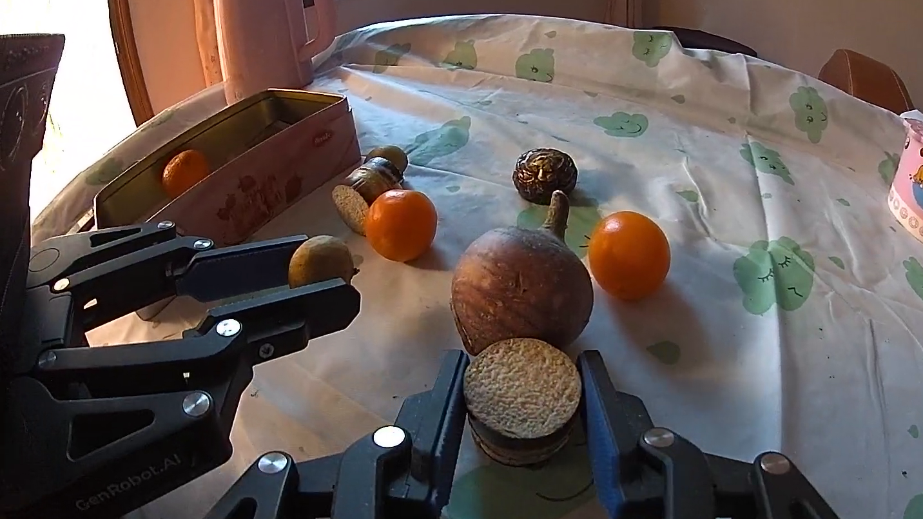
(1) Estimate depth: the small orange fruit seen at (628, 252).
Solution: Approx. 0.152 m
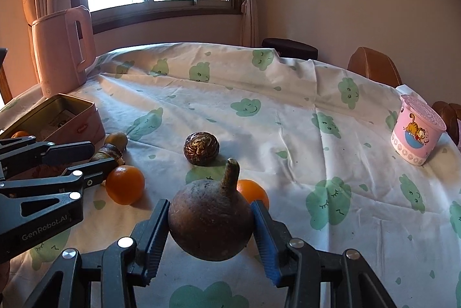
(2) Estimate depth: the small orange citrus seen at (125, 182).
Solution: Approx. 0.150 m
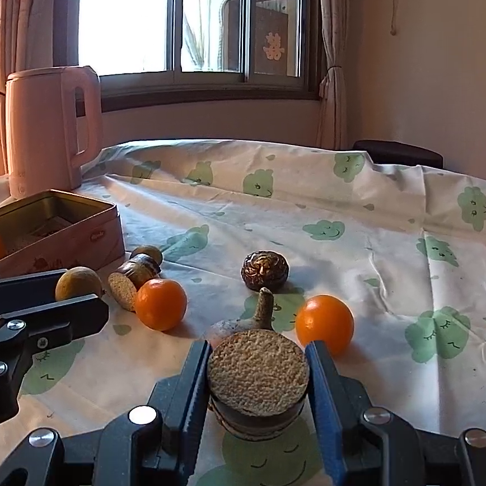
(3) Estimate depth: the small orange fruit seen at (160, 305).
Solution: Approx. 0.206 m
